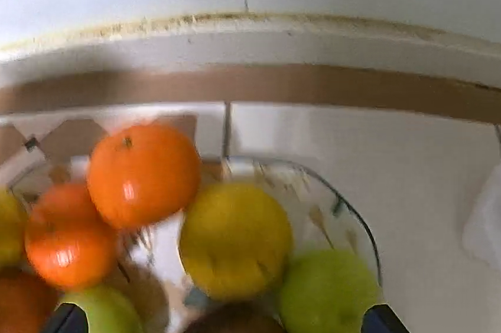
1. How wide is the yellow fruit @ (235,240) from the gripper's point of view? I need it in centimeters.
Around 5.9 centimeters across.
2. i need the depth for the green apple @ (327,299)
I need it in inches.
Close to 6.4 inches.
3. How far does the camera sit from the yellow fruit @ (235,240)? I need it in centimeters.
Somewhere near 17.4 centimeters.
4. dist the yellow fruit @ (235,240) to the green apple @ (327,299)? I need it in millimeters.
About 52 millimeters.
